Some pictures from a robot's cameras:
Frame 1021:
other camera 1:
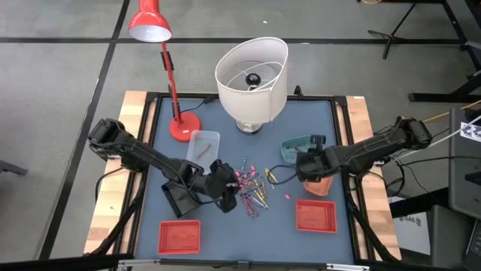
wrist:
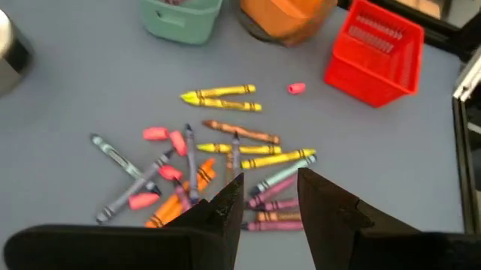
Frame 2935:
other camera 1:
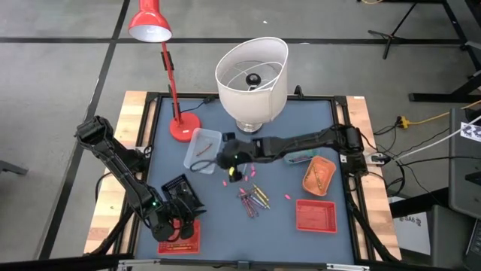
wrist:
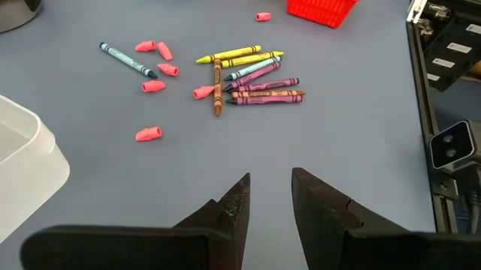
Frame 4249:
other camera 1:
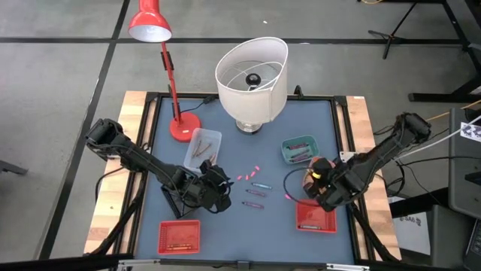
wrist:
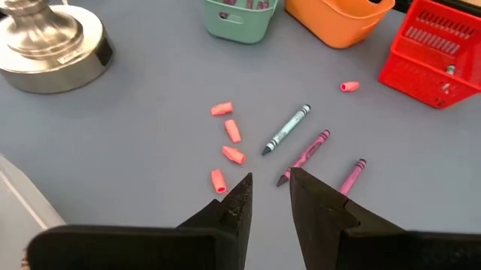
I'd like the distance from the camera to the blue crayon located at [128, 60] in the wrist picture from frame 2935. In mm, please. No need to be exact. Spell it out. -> two hundred ninety-two millimetres
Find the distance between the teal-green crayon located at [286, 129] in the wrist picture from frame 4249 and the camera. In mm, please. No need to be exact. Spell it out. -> two hundred seventy-six millimetres
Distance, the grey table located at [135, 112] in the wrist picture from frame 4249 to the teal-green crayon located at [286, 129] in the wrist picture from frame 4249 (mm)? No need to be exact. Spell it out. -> one hundred seventy-five millimetres
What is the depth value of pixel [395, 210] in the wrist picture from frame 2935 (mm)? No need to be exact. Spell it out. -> two hundred thirty-seven millimetres
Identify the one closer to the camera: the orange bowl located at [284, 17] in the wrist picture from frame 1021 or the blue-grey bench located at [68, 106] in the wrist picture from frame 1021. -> the blue-grey bench
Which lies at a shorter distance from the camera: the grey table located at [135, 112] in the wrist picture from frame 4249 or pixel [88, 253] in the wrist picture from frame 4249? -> pixel [88, 253] in the wrist picture from frame 4249
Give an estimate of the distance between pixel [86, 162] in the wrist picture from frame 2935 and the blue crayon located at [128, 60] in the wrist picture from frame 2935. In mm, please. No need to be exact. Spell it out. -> one hundred thirty-five millimetres
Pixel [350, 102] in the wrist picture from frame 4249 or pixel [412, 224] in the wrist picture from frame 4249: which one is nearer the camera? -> pixel [412, 224] in the wrist picture from frame 4249
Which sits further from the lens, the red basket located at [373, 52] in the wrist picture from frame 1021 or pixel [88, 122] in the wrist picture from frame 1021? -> the red basket located at [373, 52] in the wrist picture from frame 1021
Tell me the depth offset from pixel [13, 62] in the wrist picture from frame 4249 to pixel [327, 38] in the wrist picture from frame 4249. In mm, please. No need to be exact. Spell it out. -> ninety-eight millimetres
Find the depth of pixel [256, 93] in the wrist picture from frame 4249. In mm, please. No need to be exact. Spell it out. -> three hundred ten millimetres
